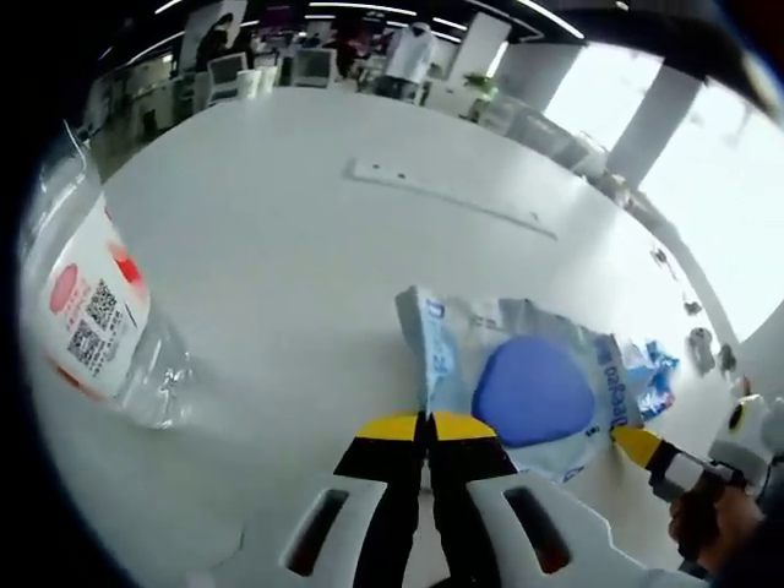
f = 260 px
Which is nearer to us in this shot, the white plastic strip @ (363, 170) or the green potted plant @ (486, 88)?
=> the white plastic strip
